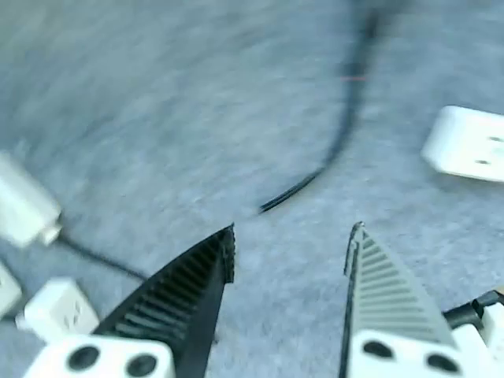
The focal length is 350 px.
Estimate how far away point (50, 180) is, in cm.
22.1
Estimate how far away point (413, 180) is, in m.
0.203
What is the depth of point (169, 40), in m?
0.182
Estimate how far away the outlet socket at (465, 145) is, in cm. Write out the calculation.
Actual size ≈ 3.5 cm
Edges: (461, 175), (472, 109)
Apparent size = √((472 − 461)² + (175 − 109)²) = 67 px
Depth = focal length × actual size / apparent size = 350 × 3.5 / 67 = 18.3 cm
